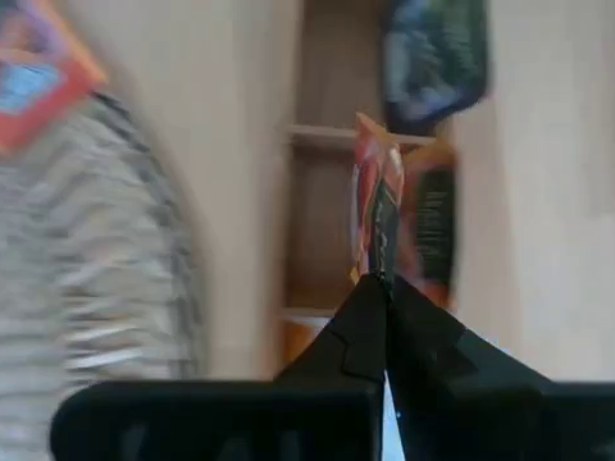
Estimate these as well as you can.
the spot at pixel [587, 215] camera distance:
23.1 cm
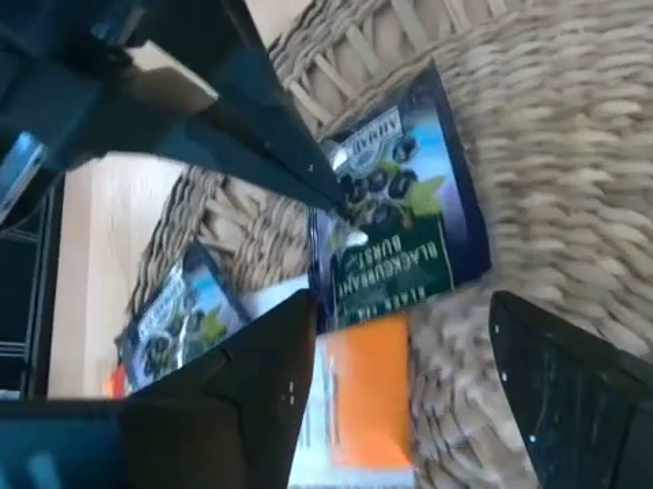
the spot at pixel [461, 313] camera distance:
11.7 cm
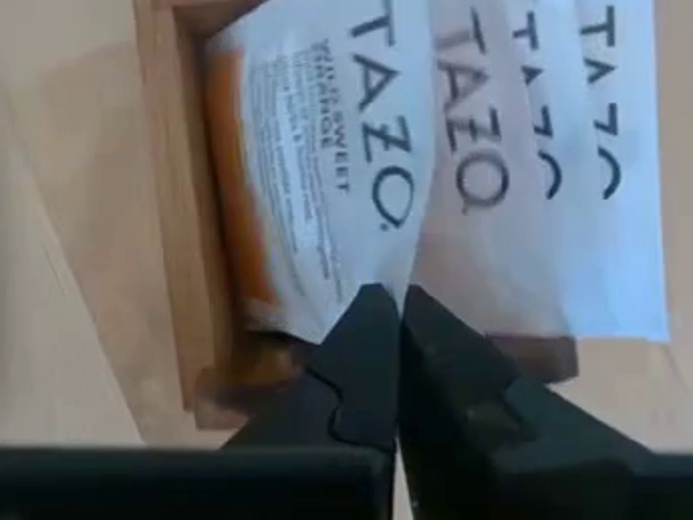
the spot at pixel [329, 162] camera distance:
11.5 cm
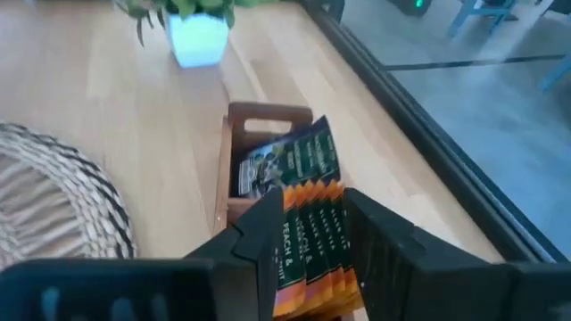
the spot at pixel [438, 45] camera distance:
248.0 cm
